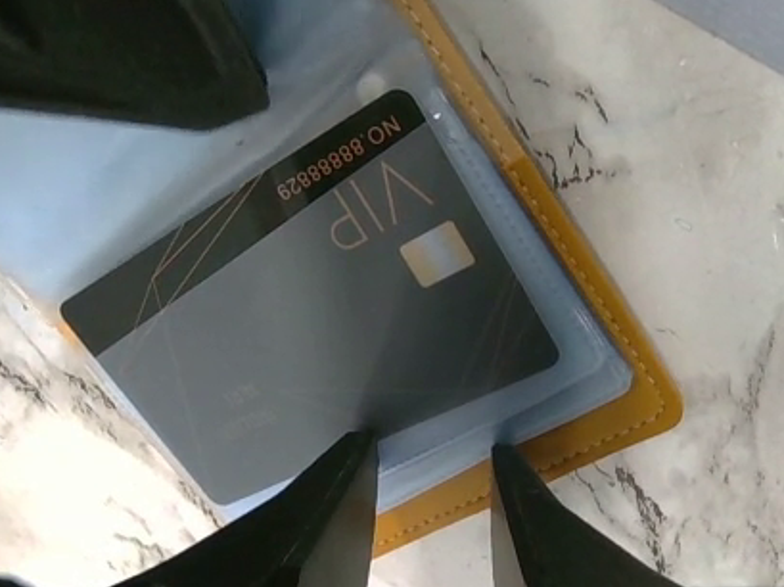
1. If air were blown at the card holder @ column 60, row 198 from the photo's middle outward, which way would the card holder @ column 60, row 198 be pushed, right or left?
Left.
2. Which way does the card holder @ column 60, row 198 travel if it's shoved inward, toward the photo's middle, right or left?
Right.
